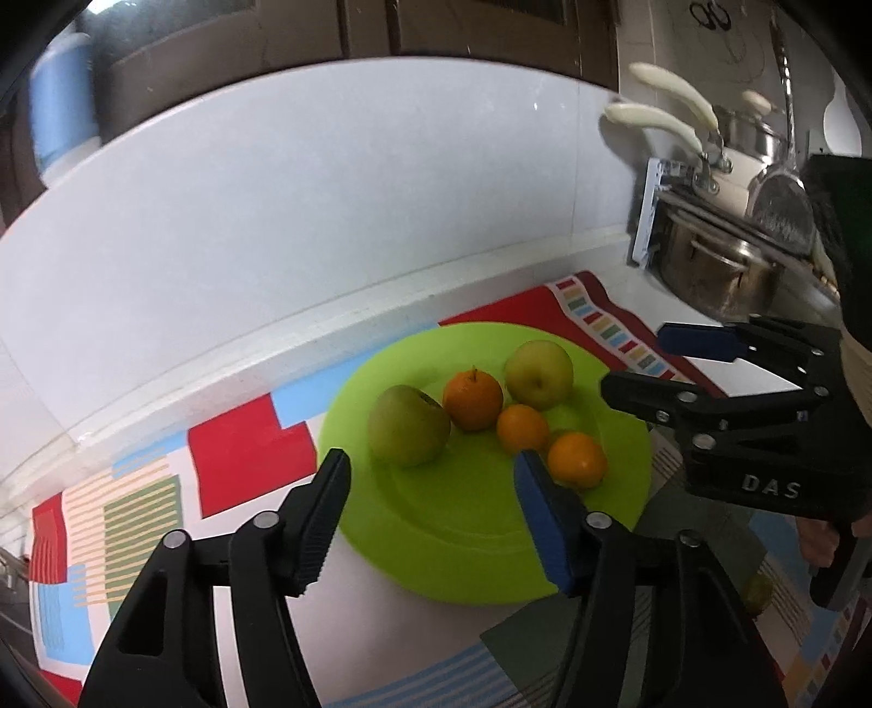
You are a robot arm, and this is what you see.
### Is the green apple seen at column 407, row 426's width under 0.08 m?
Yes.

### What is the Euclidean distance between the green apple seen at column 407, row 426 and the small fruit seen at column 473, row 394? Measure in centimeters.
5.0 cm.

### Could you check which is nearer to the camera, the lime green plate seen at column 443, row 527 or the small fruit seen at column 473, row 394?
The lime green plate.

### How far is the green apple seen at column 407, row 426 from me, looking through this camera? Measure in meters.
0.186 m.

